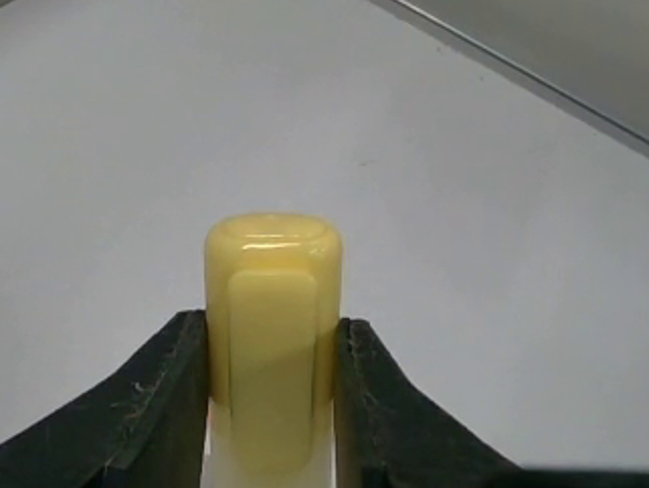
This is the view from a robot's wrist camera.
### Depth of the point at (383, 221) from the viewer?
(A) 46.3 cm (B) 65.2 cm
A

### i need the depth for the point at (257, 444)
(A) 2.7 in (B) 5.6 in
B

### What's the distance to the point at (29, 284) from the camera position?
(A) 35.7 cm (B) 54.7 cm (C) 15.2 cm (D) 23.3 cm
A

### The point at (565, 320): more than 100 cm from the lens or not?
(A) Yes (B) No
B

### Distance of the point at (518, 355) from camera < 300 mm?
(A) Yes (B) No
B

